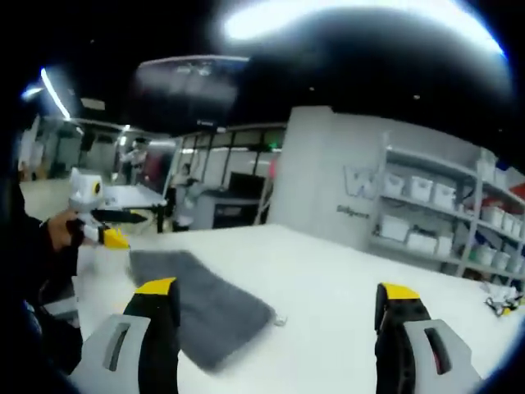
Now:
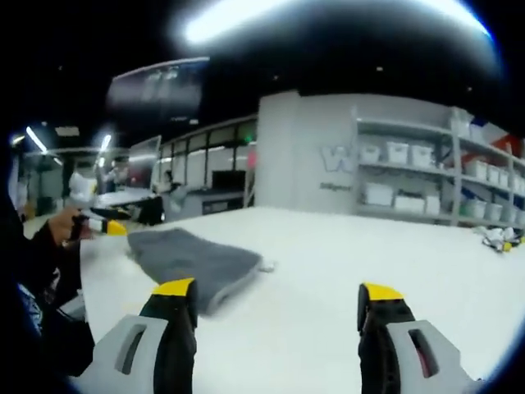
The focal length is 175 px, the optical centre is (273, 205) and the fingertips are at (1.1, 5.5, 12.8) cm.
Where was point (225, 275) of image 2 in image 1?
[233, 334]
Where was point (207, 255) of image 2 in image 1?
[215, 300]
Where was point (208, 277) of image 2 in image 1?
[216, 336]
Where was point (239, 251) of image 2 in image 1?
[250, 302]
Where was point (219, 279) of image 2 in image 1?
[228, 340]
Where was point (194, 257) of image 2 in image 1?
[201, 300]
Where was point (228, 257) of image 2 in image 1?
[238, 308]
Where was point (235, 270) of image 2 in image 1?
[244, 329]
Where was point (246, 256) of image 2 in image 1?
[257, 311]
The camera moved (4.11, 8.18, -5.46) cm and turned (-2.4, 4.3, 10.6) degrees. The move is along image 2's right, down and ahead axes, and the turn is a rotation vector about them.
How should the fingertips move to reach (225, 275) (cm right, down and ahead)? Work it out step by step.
Same point in image 1: (233, 334)
Lens distortion: too large to triangulate
Depth ~ 26.6 cm
Right of the camera ~ -8.1 cm
Down from the camera ~ 11.7 cm
From the fingertips = (right, down, depth) - fingertips = (-8.1, 11.7, 26.6) - (1.1, 5.5, 12.8) = (-9.2, 6.2, 13.8) cm
Would the fingertips close on that exact spot? no
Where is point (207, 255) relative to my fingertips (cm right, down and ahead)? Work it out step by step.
Same point in image 1: (215, 300)
Lens distortion: too large to triangulate
Depth ~ 33.2 cm
Right of the camera ~ -13.7 cm
Down from the camera ~ 10.5 cm
From the fingertips = (right, down, depth) - fingertips = (-13.7, 10.5, 33.2) - (1.1, 5.5, 12.8) = (-14.8, 5.0, 20.4) cm
Would the fingertips close on that exact spot? no
